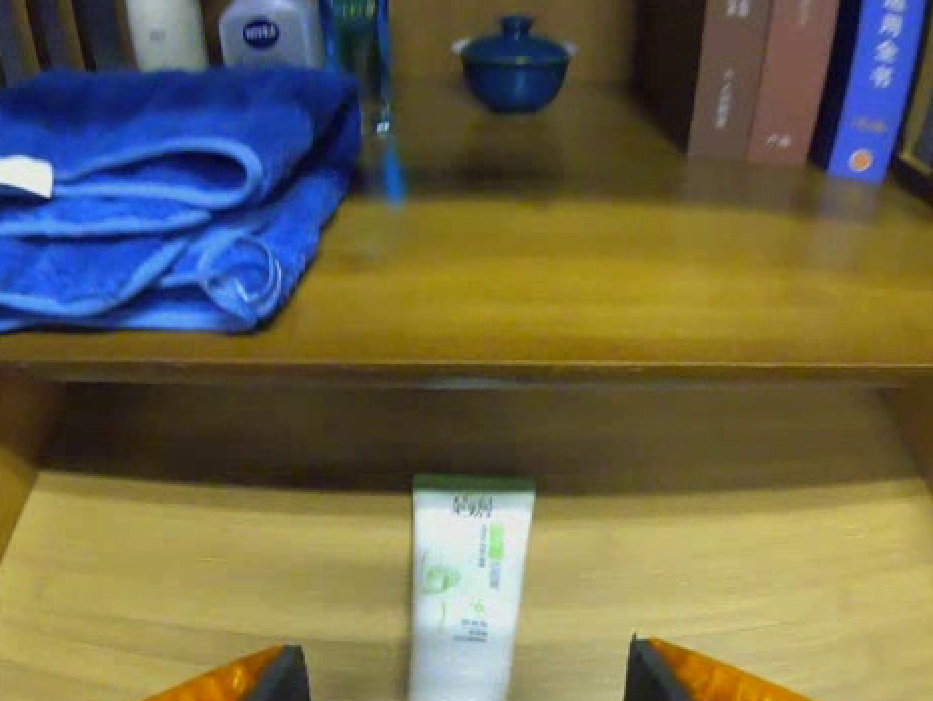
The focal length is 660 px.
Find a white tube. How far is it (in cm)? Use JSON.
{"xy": [474, 509], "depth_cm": 29.6}
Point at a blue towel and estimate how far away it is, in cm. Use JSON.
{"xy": [171, 147], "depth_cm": 19.9}
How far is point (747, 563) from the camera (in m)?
0.278
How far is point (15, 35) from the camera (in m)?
0.256
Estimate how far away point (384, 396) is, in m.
0.352
